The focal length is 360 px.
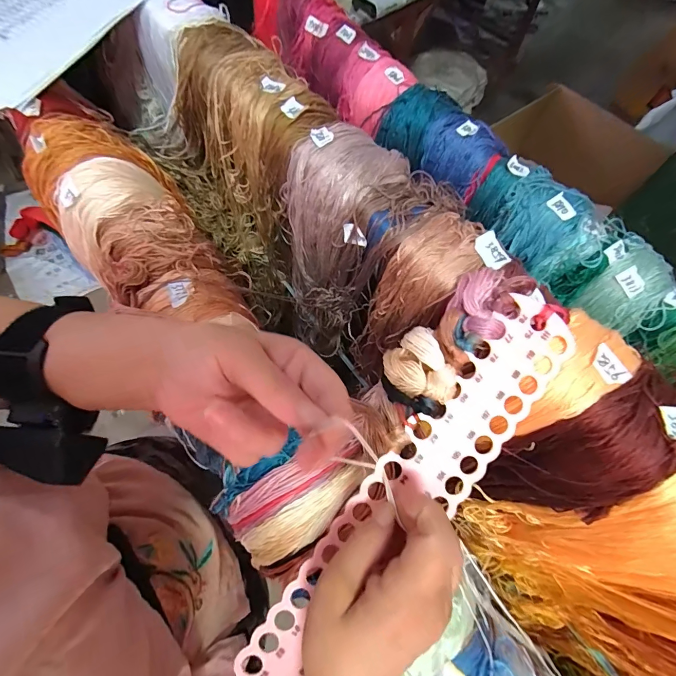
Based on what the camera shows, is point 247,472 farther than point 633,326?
No

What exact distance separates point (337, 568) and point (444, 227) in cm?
23.6

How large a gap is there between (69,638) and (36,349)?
0.15 m

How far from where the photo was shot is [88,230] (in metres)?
0.32

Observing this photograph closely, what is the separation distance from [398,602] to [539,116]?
4.571ft

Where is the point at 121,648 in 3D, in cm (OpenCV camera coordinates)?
(-12.2, 17.6, 20.2)

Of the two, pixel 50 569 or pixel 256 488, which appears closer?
pixel 50 569

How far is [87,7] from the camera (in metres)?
0.38

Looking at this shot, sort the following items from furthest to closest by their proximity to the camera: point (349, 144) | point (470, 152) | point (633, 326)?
1. point (470, 152)
2. point (633, 326)
3. point (349, 144)

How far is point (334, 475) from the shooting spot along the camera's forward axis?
9.53 inches

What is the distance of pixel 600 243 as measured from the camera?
371 mm

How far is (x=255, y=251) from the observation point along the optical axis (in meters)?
0.49

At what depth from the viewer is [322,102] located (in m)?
0.32

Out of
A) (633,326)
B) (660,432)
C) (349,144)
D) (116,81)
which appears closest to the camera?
(660,432)

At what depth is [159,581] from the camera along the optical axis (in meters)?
0.31

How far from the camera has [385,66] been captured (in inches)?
17.36

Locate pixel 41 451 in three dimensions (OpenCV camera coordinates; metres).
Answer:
(-0.168, 0.065, 0.203)

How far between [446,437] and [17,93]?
0.49 m

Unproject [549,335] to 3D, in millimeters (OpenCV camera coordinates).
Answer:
(133, -2, 225)

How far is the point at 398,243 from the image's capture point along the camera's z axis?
273mm

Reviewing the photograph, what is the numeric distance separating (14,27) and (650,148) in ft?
4.72

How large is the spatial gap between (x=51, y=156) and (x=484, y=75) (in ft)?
6.83

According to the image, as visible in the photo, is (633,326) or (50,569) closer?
(50,569)
